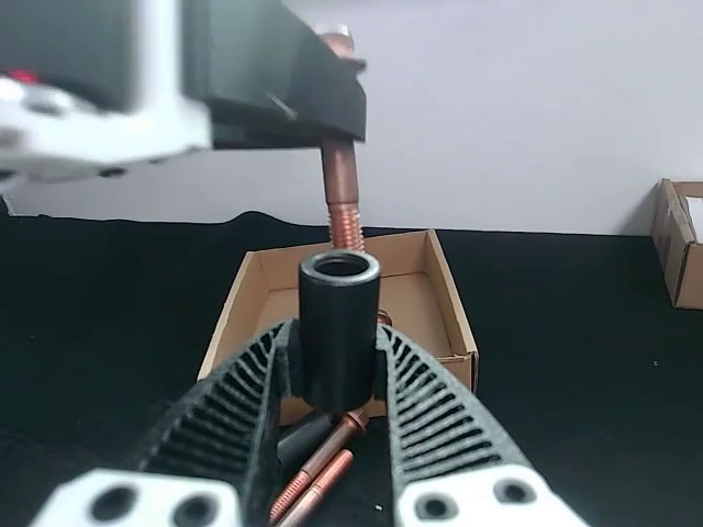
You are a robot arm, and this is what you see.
[INFO] measured depth of the black sleeve at pixel [339, 321]: 12 centimeters
[INFO] the dark sleeve at pixel [299, 438]–the black sleeve at pixel [339, 321] distance: 17 centimeters
[INFO] closer to camera (the dark sleeve at pixel [299, 438] vs the open cardboard box at pixel [424, 288]): the dark sleeve
